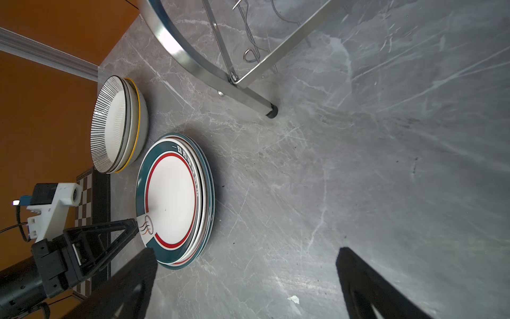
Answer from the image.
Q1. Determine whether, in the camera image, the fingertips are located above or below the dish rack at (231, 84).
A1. Below.

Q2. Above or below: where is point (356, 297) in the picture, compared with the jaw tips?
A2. Below.

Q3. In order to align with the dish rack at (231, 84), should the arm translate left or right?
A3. Left.

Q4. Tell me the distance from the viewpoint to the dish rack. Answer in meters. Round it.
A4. ~0.16 meters.

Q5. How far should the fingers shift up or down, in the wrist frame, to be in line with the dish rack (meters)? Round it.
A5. 0.07 meters up.

